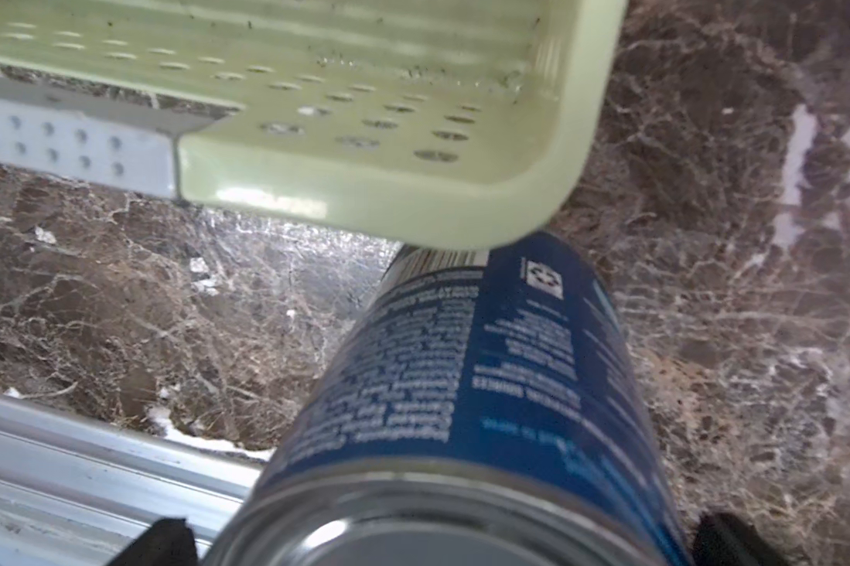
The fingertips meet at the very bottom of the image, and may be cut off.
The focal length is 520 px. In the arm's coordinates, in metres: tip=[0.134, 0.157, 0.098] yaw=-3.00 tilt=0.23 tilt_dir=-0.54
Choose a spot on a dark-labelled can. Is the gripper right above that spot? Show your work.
Dark-labelled can: pixel (445, 565)
Going straight down, the gripper lands at: (439, 549)
Error right in the picture ~ 0.003 m
Error up in the picture ~ 0.016 m, after correcting for the viewing angle (in raw pixels, the point is below the landing spot)
Picture right, in the arm's axes = (cos(yaw), sin(yaw)) = (cos(-3.00), sin(-3.00)) = (-0.990, -0.141)
Picture up, in the arm's axes = (-sin(yaw), cos(yaw)) = (0.141, -0.990)
Move = error right * picture right + error up * picture up = 0.003 * (-0.990, -0.141) + 0.016 * (0.141, -0.990) = (-0.001, -0.016) m
Target = tip + move = (0.134, 0.157) + (-0.001, -0.016) = (0.133, 0.141) m
Distance to move = sqrt((-0.001)**2 + (-0.016)**2) = 0.016 m
Lined up (within 0.02 m)? 0.016 < 0.02, so yes
